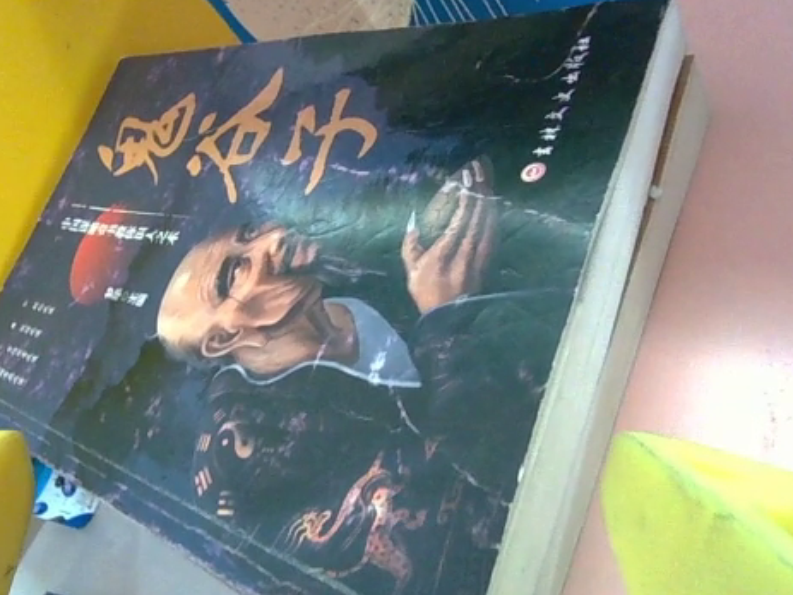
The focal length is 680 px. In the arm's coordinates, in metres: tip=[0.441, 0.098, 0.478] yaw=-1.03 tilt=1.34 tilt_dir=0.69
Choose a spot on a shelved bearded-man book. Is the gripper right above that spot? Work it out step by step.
Shelved bearded-man book: at (348, 311)
Spot straight below the gripper: (410, 541)
Error right in the image ≈ -0.008 m
Error up in the image ≈ 0.049 m
Image right, in the arm's axes = (cos(yaw), sin(yaw)) = (cos(-1.03), sin(-1.03)) = (0.515, -0.857)
Image up, in the arm's axes = (-sin(yaw), cos(yaw)) = (0.857, 0.515)
Move = error right × image right + error up × image up = -0.008 × (0.515, -0.857) + 0.049 × (0.857, 0.515) = (0.038, 0.032) m
Goal = tip + move = (0.441, 0.098) + (0.038, 0.032) = (0.479, 0.130) m
Length of the move = √(0.038² + 0.032²) = 0.050 m
Lined up (within 0.02 m)? 0.050 ≥ 0.02, so no
